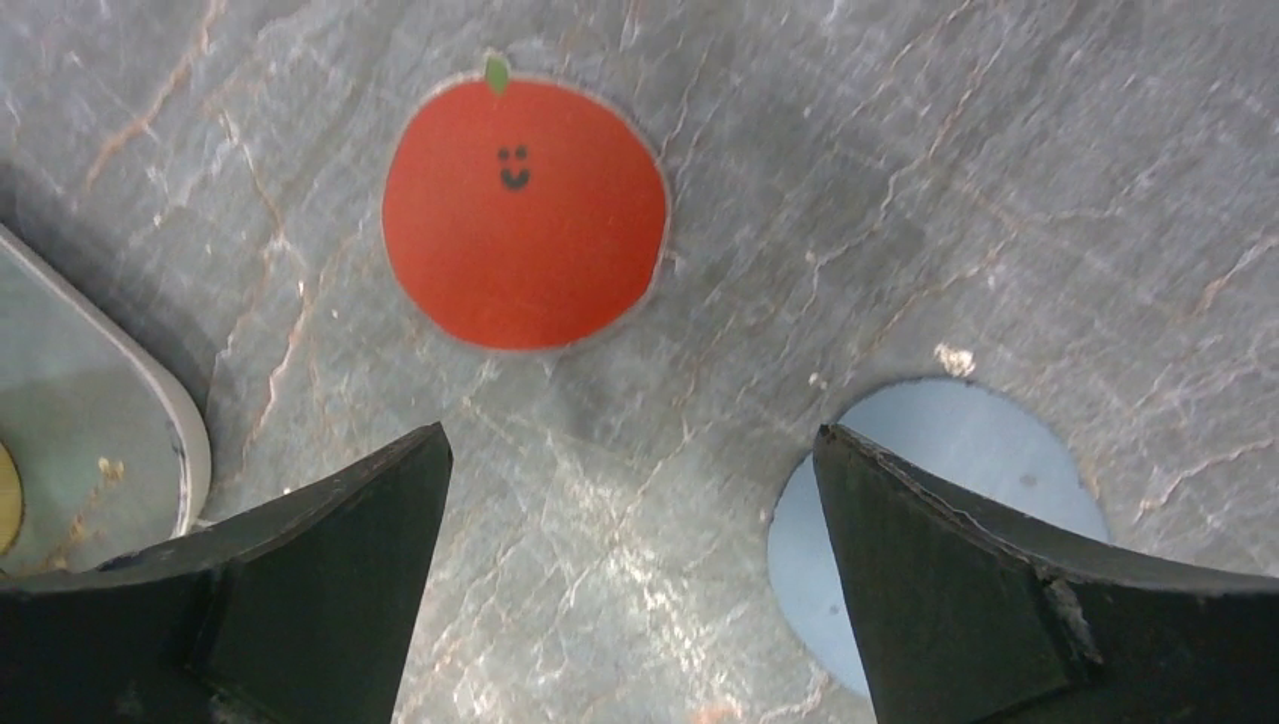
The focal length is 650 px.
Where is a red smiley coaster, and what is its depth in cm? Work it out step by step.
Pixel: (525, 204)
Opposite edges: (392, 162), (654, 270)
Size in pixels = sqrt((654 - 392)**2 + (270 - 162)**2) = 283 px
Real size ~ 8.5 cm
Depth = focal length * real size / size in pixels = 650 * 8.5 / 283 = 19.5 cm
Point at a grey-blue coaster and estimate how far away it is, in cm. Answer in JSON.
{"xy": [956, 429], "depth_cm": 16.5}
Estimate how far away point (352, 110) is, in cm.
19.3
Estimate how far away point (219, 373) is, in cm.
21.6
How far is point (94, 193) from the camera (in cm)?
21.9
